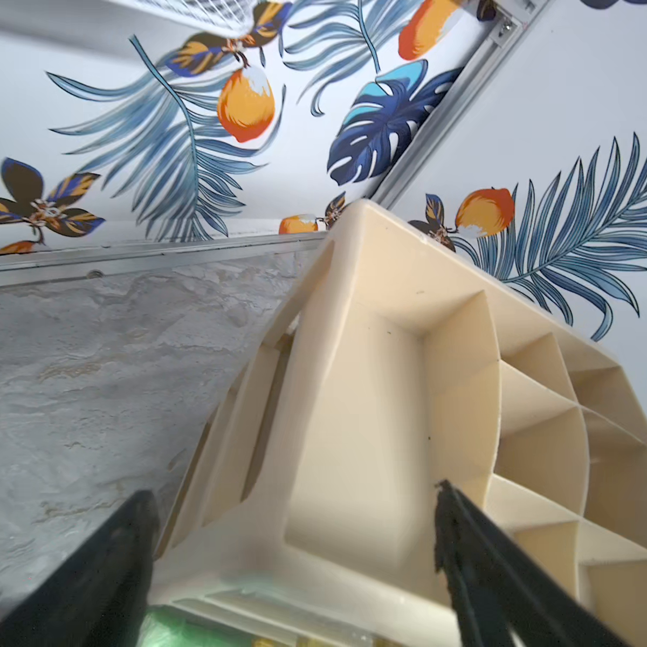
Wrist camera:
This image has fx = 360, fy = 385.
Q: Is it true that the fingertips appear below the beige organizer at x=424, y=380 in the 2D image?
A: Yes.
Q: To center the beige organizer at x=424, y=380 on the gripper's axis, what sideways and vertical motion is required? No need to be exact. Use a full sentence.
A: The sideways and vertical offset from the gripper's axis to the beige organizer at x=424, y=380 is 8 centimeters right and 5 centimeters down.
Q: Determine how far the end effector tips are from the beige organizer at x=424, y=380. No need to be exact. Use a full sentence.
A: The straight-line distance between the gripper tips and the beige organizer is 15 centimeters.
